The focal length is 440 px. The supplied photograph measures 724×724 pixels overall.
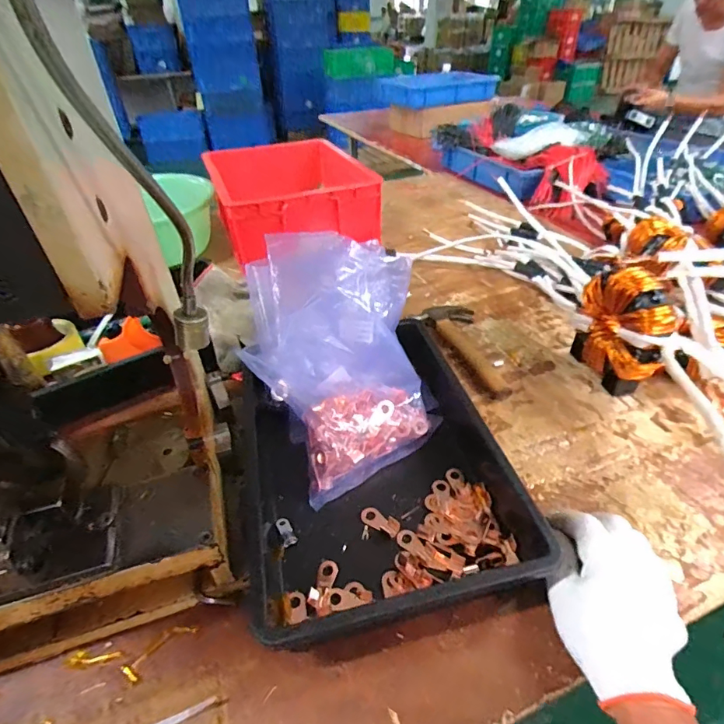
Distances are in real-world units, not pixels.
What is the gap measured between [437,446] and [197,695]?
12.69 inches

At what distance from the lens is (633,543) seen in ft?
1.197

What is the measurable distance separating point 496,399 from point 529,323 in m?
0.205

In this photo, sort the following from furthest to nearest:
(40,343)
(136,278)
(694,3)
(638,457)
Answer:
(694,3), (40,343), (638,457), (136,278)

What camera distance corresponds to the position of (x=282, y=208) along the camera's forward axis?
808 millimetres

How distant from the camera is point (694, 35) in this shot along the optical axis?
198.4 centimetres

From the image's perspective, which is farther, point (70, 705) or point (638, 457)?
point (638, 457)

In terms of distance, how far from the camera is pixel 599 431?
521mm

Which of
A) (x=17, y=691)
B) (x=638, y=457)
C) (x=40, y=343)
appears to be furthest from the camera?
(x=40, y=343)

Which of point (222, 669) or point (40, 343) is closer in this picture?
point (222, 669)

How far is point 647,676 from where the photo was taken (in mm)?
304

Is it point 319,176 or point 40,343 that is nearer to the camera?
point 40,343

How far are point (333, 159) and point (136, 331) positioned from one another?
2.488 feet

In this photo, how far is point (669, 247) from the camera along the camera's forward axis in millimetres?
652

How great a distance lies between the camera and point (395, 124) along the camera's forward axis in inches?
79.60

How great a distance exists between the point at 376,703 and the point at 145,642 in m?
0.197

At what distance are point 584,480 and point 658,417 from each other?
15.2 centimetres

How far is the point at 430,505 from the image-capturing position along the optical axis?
44.7 cm

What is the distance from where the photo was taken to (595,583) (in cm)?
33.7

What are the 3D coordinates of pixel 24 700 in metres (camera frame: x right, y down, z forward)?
(-0.262, 0.263, 0.336)

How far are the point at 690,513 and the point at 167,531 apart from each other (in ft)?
1.622

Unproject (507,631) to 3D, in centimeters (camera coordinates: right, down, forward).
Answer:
(12.2, 22.5, 35.6)

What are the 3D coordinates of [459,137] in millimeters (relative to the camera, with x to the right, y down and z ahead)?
(294, -673, 1349)
